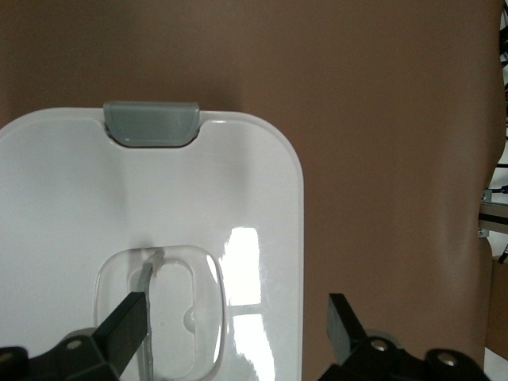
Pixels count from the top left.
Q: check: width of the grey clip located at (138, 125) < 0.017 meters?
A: no
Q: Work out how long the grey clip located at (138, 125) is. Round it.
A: 0.06 meters
